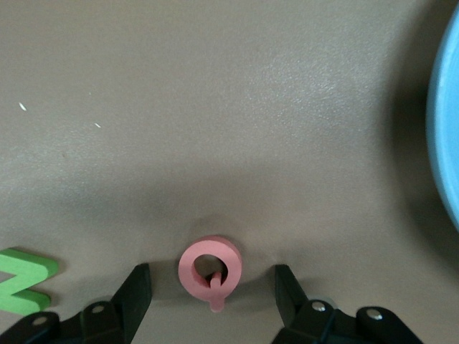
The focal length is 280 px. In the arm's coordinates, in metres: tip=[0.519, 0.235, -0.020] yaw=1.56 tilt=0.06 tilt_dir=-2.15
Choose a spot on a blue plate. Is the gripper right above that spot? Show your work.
Blue plate: pixel (443, 89)
Spot straight below the gripper: (212, 274)
Offset right in the picture: about 0.099 m
Offset up in the picture: about 0.096 m
Picture right, in the arm's axes = (cos(yaw), sin(yaw)) = (cos(1.56), sin(1.56)) = (0.011, 1.000)
Picture up, in the arm's axes = (-sin(yaw), cos(yaw)) = (-1.000, 0.011)
Move = offset right * picture right + offset up * picture up = 0.099 * (0.011, 1.000) + 0.096 * (-1.000, 0.011) = (-0.095, 0.100) m
Goal = tip + move = (0.519, 0.235) + (-0.095, 0.100) = (0.424, 0.335) m
Length of the move = sqrt((-0.095)^2 + 0.100^2) = 0.138 m
Lined up (within 0.02 m)? 0.138 >= 0.02, so no
